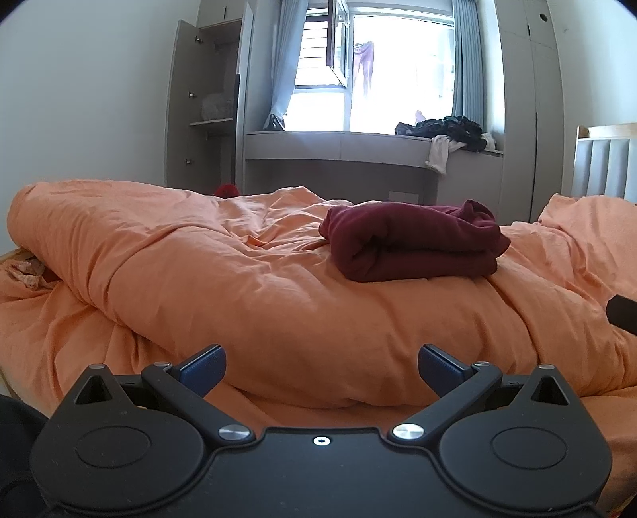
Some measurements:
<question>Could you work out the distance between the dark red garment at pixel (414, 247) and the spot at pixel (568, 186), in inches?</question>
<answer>85.8 inches</answer>
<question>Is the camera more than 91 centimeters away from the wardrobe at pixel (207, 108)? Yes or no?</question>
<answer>yes</answer>
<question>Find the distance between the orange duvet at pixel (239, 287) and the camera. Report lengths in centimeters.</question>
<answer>28.1 centimeters</answer>
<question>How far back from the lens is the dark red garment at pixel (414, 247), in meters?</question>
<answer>0.307 meters</answer>
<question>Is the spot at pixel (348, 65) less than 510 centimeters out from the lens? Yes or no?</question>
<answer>yes</answer>
